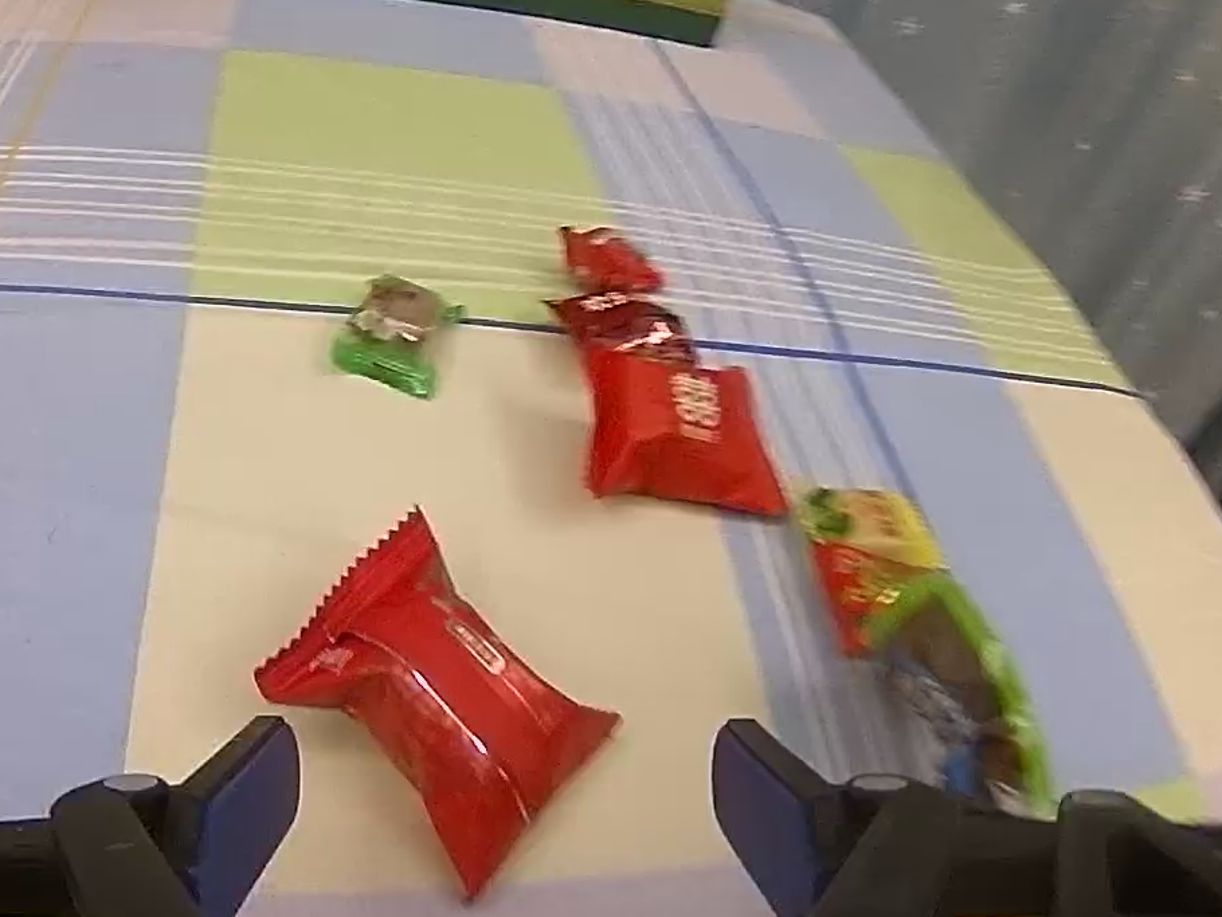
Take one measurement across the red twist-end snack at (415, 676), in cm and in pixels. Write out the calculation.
True size ≈ 6.0 cm
Endpoints: (328, 590), (547, 807)
Size in the image = √((547 - 328)² + (807 - 590)²) = 308 px
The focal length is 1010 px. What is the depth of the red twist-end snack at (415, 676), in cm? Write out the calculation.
Depth = focal length × true size / size in the image = 1010 × 6.0 / 308 = 19.7 cm
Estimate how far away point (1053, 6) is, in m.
0.683
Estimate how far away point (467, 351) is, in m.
0.295
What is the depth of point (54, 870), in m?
0.084
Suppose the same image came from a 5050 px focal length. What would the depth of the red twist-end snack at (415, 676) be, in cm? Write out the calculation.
Depth = focal length × true size / size in the image = 5050 × 6.0 / 308 = 98.4 cm
